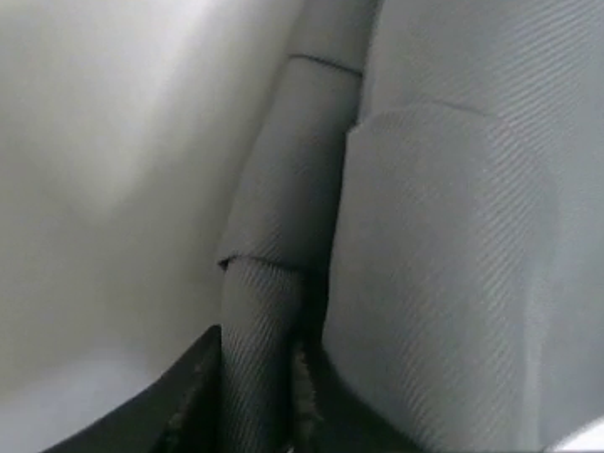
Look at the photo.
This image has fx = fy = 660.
the spot at pixel 36,272 z-depth:
0.127 meters.
distance camera to the spot at pixel 143,361:
0.154 meters.
distance from camera to the spot at pixel 361,294:
0.133 meters.
the spot at pixel 190,83 camera depth:
0.136 meters.
distance camera to the spot at pixel 398,264:
0.131 meters.
the spot at pixel 391,398 camera depth:
0.125 meters.
distance from camera to the spot at pixel 111,252:
0.138 meters.
